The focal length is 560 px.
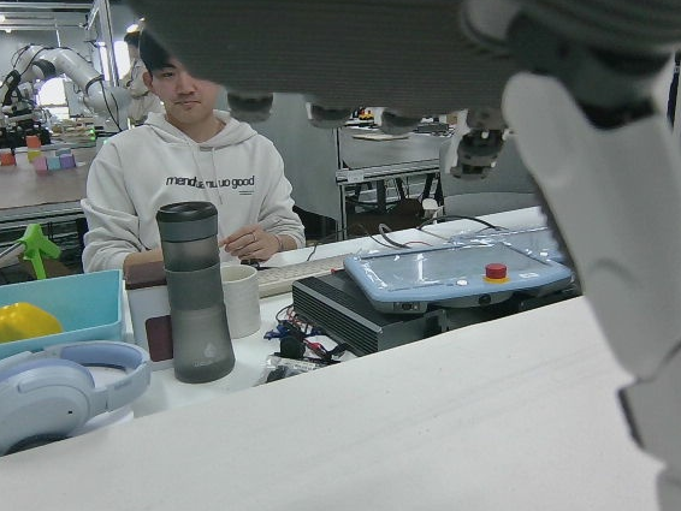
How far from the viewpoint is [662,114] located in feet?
0.238

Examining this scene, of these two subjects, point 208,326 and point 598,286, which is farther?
point 208,326

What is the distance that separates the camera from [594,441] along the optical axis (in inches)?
17.97

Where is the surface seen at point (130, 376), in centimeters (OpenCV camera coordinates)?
(-20.7, 12.0, 55.5)

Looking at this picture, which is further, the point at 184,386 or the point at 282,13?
the point at 184,386

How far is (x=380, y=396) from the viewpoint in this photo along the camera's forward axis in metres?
0.538

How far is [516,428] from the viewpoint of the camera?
1.570ft

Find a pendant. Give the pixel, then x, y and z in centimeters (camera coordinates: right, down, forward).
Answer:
(466, 271), at (18.6, 2.3, 82.0)

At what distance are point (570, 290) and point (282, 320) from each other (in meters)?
0.445

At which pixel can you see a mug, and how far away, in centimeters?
(242, 301), 84.9 centimeters

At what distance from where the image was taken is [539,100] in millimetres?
80

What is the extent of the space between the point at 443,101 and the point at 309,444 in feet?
1.369

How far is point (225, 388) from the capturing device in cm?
72.8

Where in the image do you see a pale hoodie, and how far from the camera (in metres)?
(188, 189), 1.369 metres

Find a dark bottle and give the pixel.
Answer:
(196, 291)

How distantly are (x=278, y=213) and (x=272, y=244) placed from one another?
23.4 centimetres

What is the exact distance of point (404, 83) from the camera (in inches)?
3.85

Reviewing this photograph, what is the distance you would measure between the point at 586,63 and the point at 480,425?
458 mm

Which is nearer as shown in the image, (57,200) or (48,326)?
(48,326)

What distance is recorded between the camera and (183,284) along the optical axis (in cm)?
70.5

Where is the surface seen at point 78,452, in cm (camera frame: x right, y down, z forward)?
(-22.1, 16.7, 47.7)
